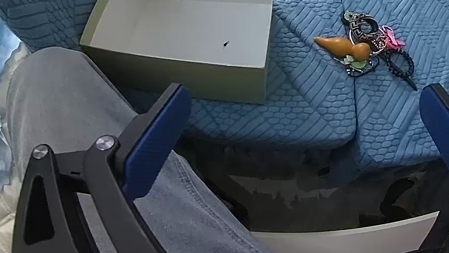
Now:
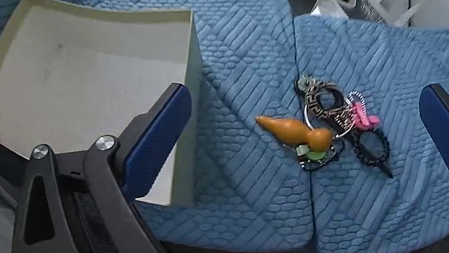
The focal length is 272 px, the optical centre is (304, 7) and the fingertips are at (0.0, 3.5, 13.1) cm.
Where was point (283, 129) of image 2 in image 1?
[334, 44]
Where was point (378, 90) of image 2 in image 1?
[404, 26]
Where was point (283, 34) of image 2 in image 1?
out of view
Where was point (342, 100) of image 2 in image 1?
[377, 28]
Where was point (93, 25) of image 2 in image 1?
out of view
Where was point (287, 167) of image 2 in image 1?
[337, 73]
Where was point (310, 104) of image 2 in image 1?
[353, 27]
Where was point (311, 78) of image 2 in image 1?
[353, 13]
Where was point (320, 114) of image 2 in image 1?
[361, 35]
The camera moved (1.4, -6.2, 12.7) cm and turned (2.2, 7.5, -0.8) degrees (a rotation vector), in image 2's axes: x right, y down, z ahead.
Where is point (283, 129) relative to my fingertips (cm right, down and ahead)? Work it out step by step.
In image 1: (334, 44)
Lens distortion: too large to triangulate
Depth ~ 27.2 cm
Right of the camera ~ -2.3 cm
Down from the camera ~ 13.1 cm
Offset = (right, down, depth) - fingertips = (-2.3, 13.1, 27.2) - (0.0, 3.5, 13.1) = (-2.3, 9.6, 14.1) cm
Would closing now pinch that exact spot? no
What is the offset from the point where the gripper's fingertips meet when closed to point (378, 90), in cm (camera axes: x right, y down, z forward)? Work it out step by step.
In image 1: (404, 26)
Lens distortion: too large to triangulate
Depth ~ 36.1 cm
Right of the camera ~ 10.4 cm
Down from the camera ~ 11.7 cm
Offset = (right, down, depth) - fingertips = (10.4, 11.7, 36.1) - (0.0, 3.5, 13.1) = (10.4, 8.2, 23.0) cm
Would closing now pinch that exact spot? no
